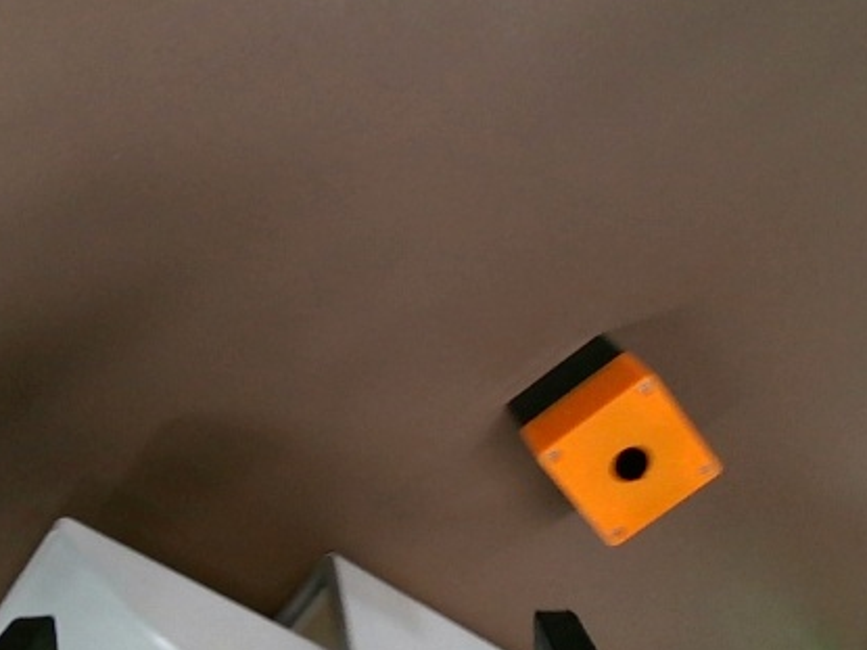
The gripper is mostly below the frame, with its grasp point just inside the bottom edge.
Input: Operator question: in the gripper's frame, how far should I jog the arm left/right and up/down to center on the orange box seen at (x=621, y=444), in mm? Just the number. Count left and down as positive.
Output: [-155, 29]
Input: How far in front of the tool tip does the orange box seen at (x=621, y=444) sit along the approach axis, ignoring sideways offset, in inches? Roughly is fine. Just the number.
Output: 10
